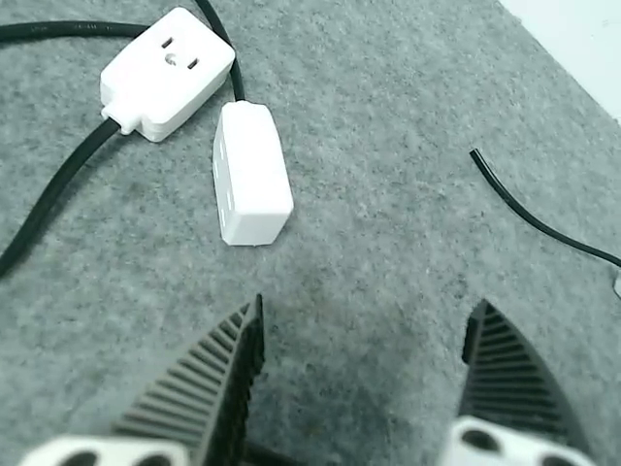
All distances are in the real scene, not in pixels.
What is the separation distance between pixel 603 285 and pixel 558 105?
148 mm

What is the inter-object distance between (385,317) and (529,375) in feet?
0.364

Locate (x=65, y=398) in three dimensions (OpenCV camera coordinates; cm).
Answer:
(-7.3, 4.9, 13.1)

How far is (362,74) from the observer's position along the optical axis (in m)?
0.248

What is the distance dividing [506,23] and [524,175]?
0.148 meters

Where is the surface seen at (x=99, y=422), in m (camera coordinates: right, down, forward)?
(-0.063, 0.057, 0.133)

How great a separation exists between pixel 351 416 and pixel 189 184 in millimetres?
111

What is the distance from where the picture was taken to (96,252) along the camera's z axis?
15.0 centimetres

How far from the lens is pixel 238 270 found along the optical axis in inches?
6.75

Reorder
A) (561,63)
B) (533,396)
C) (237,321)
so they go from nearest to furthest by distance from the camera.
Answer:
(533,396)
(237,321)
(561,63)

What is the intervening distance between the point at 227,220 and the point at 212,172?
0.032 meters

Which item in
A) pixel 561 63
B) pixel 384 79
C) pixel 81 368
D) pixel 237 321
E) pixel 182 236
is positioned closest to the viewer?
pixel 237 321

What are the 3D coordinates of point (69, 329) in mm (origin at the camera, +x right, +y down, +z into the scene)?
(-75, 30, 138)

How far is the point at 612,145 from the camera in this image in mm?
366

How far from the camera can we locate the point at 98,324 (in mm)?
143

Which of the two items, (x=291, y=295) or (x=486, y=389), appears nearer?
(x=486, y=389)

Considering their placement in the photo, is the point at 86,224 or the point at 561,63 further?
the point at 561,63

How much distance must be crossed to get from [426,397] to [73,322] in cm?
14.3

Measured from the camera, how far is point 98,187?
6.22 inches

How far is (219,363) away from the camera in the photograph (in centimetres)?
9.3

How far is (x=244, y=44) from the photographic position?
214mm

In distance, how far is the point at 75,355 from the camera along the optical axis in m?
0.137

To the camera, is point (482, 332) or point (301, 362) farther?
point (301, 362)
